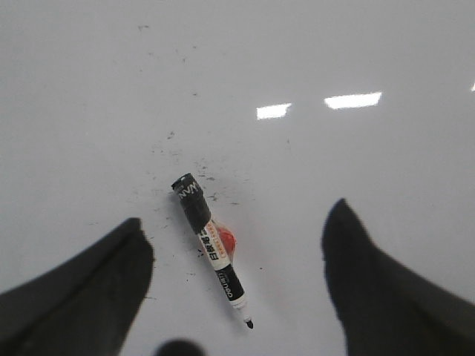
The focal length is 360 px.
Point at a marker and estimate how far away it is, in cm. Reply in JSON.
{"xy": [185, 187], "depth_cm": 29.2}
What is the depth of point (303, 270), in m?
0.33
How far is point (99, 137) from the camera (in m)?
0.32
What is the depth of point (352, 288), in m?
0.10
